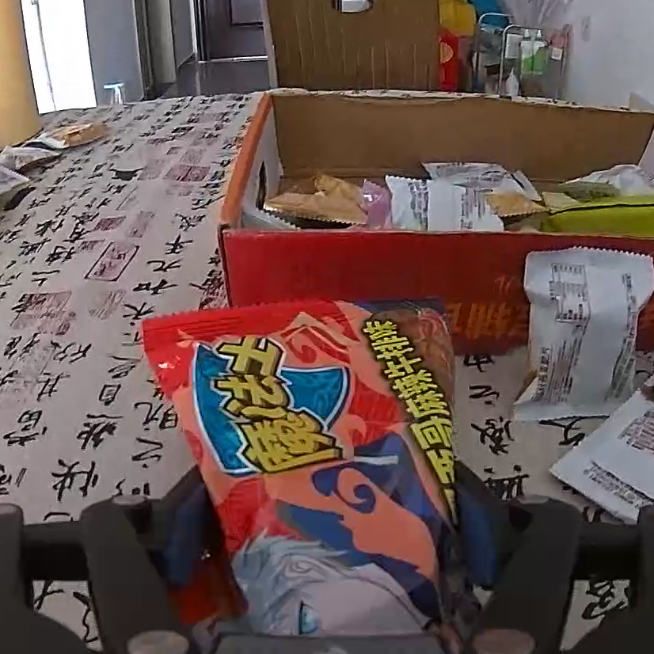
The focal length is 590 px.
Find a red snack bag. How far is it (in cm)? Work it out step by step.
Position in the image: (311, 412)
Endpoints: (201, 474), (454, 462)
Span in the image = sqrt((454 - 201)^2 + (474 - 462)^2) = 253 px
Physical span ≈ 6.0 cm
Depth = focal length * physical span / span in the image = 590 * 6.0 / 253 = 14.0 cm
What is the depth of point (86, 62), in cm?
241.3
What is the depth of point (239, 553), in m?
0.12
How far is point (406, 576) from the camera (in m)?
0.12
